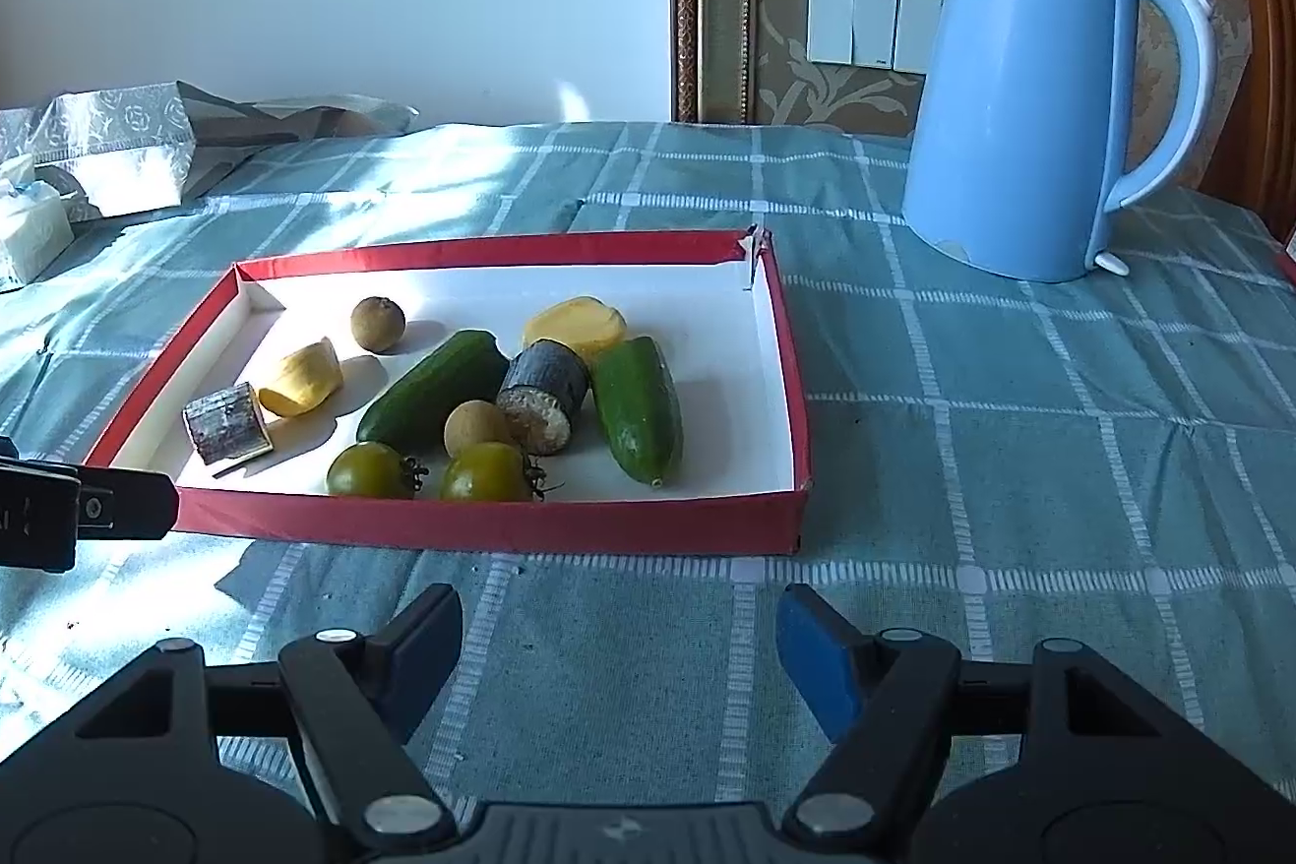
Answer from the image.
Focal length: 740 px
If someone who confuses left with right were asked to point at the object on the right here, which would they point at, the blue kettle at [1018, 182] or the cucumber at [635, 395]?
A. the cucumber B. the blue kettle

A. the cucumber

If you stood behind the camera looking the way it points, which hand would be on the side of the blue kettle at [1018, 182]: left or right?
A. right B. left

A. right

